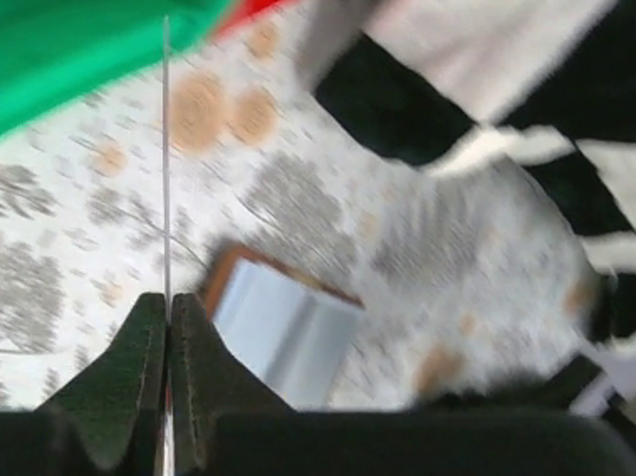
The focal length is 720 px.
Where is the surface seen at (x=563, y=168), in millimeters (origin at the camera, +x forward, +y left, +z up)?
(520, -161, 47)

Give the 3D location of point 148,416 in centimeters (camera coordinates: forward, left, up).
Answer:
(8.2, 2.0, -2.1)

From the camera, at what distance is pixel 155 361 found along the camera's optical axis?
10.0 cm

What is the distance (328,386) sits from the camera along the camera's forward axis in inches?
19.08

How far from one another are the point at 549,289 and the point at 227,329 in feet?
1.554

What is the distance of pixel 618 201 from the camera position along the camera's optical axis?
548 millimetres

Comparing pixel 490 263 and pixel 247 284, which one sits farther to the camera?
pixel 490 263

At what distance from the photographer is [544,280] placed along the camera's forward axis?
75.9cm

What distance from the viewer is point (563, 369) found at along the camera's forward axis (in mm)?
500

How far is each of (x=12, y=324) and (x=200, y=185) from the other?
0.115 metres

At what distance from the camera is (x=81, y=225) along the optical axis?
1.011 ft

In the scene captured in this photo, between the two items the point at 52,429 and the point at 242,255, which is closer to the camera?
the point at 52,429

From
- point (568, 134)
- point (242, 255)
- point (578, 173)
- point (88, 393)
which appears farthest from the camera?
point (578, 173)

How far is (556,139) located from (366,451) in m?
0.455

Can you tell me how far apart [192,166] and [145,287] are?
0.210 ft

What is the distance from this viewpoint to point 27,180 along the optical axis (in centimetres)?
28.0

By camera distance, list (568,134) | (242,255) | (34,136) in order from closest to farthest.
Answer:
(34,136) → (242,255) → (568,134)

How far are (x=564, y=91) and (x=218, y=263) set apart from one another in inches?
7.61

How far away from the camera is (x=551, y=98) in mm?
381

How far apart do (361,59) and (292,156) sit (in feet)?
0.223

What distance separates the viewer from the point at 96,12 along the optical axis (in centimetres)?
25.5

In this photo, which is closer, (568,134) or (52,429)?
(52,429)

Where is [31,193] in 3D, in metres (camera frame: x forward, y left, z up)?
(0.284, 0.119, 0.018)
